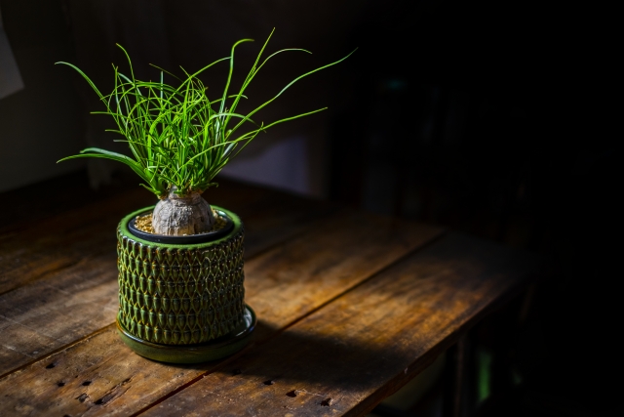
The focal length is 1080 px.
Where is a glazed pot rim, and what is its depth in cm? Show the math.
Position in the image: (179, 240)
Endpoints: (119, 230), (241, 227)
Size in pixels = sqrt((241 - 119)^2 + (230 - 227)^2) = 122 px
Actual size: about 11.9 cm
Distance from the camera = focal length * actual size / size in pixels = 1080 * 11.9 / 122 = 105.3 cm
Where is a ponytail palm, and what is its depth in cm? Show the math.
Position in the image: (181, 125)
Endpoints: (64, 158), (345, 57)
Size in pixels = sqrt((345 - 64)^2 + (158 - 57)^2) = 299 px
Actual size: about 29.3 cm
Distance from the camera = focal length * actual size / size in pixels = 1080 * 29.3 / 299 = 105.8 cm
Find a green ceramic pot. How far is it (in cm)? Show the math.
Position in the image: (181, 291)
Endpoints: (119, 281), (250, 309)
Size in pixels = sqrt((250 - 119)^2 + (309 - 281)^2) = 134 px
Actual size: about 13.1 cm
Distance from the camera = focal length * actual size / size in pixels = 1080 * 13.1 / 134 = 105.6 cm
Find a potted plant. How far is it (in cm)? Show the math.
Position in the image: (180, 224)
Endpoints: (180, 361), (183, 71)
Size in pixels = sqrt((183 - 180)^2 + (361 - 71)^2) = 290 px
Actual size: about 28.4 cm
Distance from the camera = focal length * actual size / size in pixels = 1080 * 28.4 / 290 = 105.8 cm
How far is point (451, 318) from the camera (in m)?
1.203
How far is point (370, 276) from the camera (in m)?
1.307
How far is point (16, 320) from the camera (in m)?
1.141
